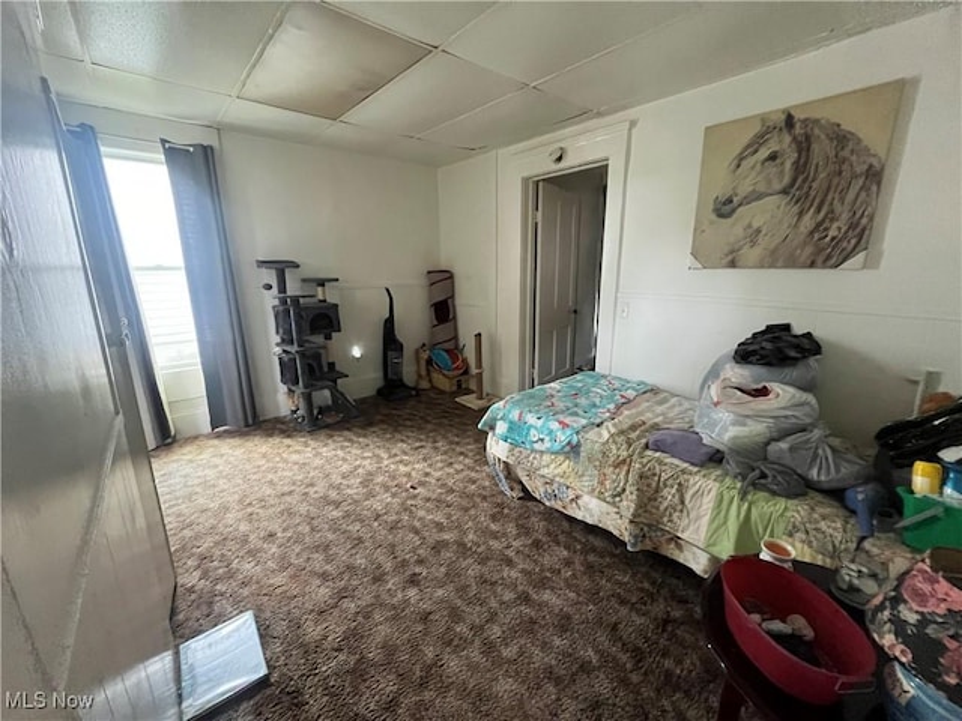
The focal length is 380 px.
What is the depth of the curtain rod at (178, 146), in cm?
282.4
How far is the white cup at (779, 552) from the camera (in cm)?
107.5
